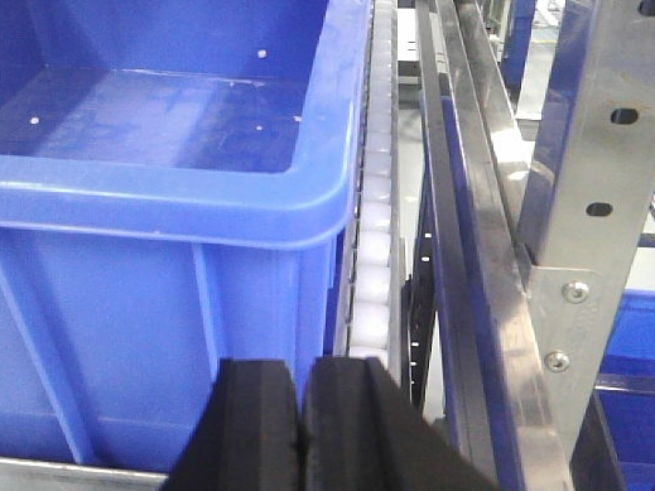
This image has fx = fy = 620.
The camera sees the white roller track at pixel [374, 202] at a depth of 35 centimetres.
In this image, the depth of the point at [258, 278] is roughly 20 centimetres.
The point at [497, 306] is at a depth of 36 centimetres.
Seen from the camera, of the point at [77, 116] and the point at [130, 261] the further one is the point at [77, 116].
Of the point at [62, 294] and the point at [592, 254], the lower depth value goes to the point at [62, 294].
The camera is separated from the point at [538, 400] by 31 centimetres.
